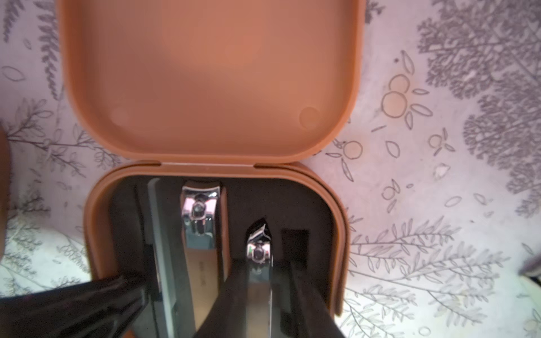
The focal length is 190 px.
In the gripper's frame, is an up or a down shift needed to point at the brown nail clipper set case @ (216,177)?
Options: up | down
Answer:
up
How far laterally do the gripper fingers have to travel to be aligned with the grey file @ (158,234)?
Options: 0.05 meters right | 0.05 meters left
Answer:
0.05 meters left
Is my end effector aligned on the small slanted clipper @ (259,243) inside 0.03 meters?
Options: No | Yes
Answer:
Yes
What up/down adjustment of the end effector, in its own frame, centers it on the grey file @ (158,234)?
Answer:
0.02 meters up
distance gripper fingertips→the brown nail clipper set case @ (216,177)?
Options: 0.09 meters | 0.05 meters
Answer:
0.05 meters
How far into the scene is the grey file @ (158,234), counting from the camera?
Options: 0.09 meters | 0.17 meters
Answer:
0.09 meters
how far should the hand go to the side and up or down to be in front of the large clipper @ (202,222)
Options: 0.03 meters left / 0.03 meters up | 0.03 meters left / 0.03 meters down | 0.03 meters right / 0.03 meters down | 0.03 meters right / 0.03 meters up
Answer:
0.03 meters left / 0.03 meters up
